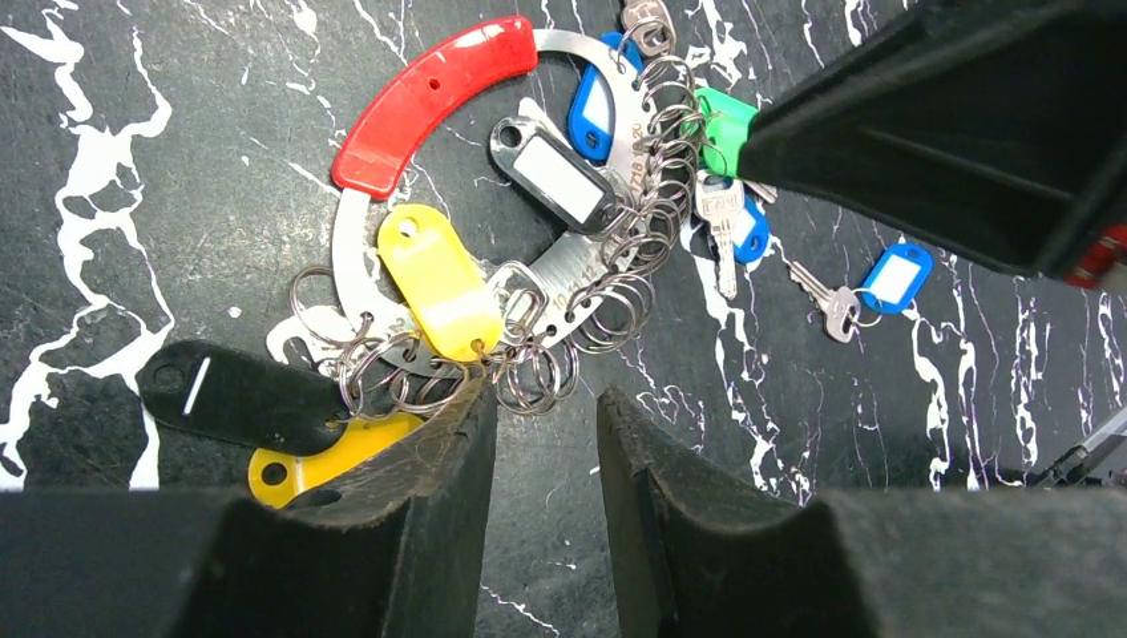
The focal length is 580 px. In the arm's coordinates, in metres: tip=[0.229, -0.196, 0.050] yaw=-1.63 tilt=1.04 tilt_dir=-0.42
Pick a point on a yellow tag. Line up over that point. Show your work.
Yellow tag: at (424, 255)
Spot straight below the gripper: (486, 386)
Offset right in the image ≈ -0.024 m
Offset up in the image ≈ 0.037 m
Image right, in the arm's axes = (cos(yaw), sin(yaw)) = (cos(-1.63), sin(-1.63)) = (-0.059, -0.998)
Image up, in the arm's axes = (-sin(yaw), cos(yaw)) = (0.998, -0.059)
Move = offset right * image right + offset up * image up = -0.024 * (-0.059, -0.998) + 0.037 * (0.998, -0.059) = (0.038, 0.022) m
Target = tip + move = (0.229, -0.196) + (0.038, 0.022) = (0.267, -0.174) m
Length of the move = sqrt(0.038^2 + 0.022^2) = 0.044 m
Lined up before the move (within 0.02 m)? 0.044 >= 0.02, so no
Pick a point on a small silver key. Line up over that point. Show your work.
Small silver key: at (839, 305)
Spot straight below the gripper: (486, 386)
Offset right in the image ≈ 0.177 m
Offset up in the image ≈ 0.035 m
Image right, in the arm's axes = (cos(yaw), sin(yaw)) = (cos(-1.63), sin(-1.63)) = (-0.059, -0.998)
Image up, in the arm's axes = (-sin(yaw), cos(yaw)) = (0.998, -0.059)
Move = offset right * image right + offset up * image up = 0.177 * (-0.059, -0.998) + 0.035 * (0.998, -0.059) = (0.024, -0.179) m
Target = tip + move = (0.229, -0.196) + (0.024, -0.179) = (0.253, -0.375) m
Length of the move = sqrt(0.024^2 + (-0.179)^2) = 0.181 m
Lined up before the move (within 0.02 m)? 0.181 >= 0.02, so no
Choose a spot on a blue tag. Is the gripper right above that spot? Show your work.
Blue tag: at (901, 271)
Spot straight below the gripper: (486, 386)
Offset right in the image ≈ 0.215 m
Offset up in the image ≈ 0.052 m
Image right, in the arm's axes = (cos(yaw), sin(yaw)) = (cos(-1.63), sin(-1.63)) = (-0.059, -0.998)
Image up, in the arm's axes = (-sin(yaw), cos(yaw)) = (0.998, -0.059)
Move = offset right * image right + offset up * image up = 0.215 * (-0.059, -0.998) + 0.052 * (0.998, -0.059) = (0.039, -0.218) m
Target = tip + move = (0.229, -0.196) + (0.039, -0.218) = (0.268, -0.414) m
Length of the move = sqrt(0.039^2 + (-0.218)^2) = 0.221 m
Lined up (within 0.02 m)? 0.221 >= 0.02, so no
